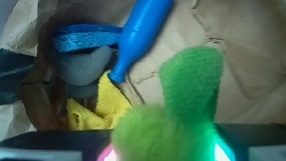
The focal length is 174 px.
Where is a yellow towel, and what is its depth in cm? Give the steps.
Location: (110, 103)
Edges: (71, 128), (120, 92)
Size in the image = √((120 − 71)² + (128 − 92)²) = 61 px
True size ≈ 6.0 cm
Depth = focal length × true size ÷ size in the image = 174 × 6.0 ÷ 61 = 17.1 cm
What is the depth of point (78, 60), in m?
0.162
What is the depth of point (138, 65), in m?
0.197
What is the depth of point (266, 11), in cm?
17.7
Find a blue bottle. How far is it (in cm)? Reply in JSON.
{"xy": [142, 26], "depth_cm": 17.2}
